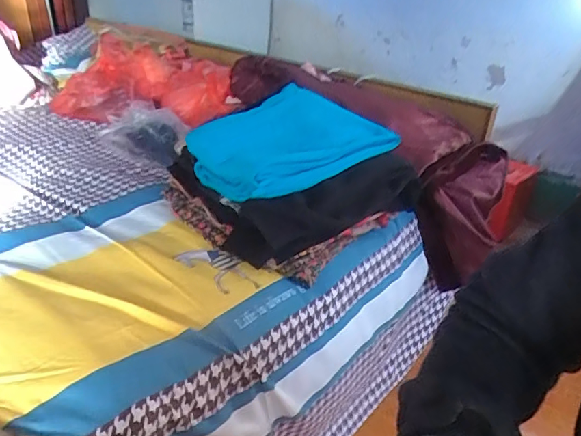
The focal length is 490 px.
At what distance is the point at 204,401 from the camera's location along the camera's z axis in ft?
1.985

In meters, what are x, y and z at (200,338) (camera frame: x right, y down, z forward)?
(-0.120, 0.161, 0.655)

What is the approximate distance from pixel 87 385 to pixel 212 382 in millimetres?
153

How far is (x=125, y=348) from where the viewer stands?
1.979 feet

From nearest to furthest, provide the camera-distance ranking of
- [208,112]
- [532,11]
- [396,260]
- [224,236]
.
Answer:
[224,236] → [396,260] → [208,112] → [532,11]

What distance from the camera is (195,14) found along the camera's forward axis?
2.014 meters

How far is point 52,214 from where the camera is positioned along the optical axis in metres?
0.870

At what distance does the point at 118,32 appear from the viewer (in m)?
1.271

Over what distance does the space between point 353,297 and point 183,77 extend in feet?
2.697

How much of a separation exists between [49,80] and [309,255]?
3.316 ft

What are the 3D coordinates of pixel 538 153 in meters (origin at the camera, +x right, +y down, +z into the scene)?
(0.941, -0.245, 1.861)

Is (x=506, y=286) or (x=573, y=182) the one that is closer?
(x=506, y=286)

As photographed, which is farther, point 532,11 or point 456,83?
point 456,83

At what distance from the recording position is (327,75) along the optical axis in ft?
4.163

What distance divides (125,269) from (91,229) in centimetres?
12.8

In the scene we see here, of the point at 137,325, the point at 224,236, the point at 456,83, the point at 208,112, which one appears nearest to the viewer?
the point at 137,325

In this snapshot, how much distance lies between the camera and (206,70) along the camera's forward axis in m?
1.341

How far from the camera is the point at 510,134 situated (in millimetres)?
1864

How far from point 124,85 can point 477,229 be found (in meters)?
0.916

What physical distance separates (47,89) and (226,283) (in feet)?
2.987

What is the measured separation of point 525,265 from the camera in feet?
1.241

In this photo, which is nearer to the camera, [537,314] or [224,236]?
[537,314]

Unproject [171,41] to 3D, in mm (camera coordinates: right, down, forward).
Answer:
(-341, -508, 1409)
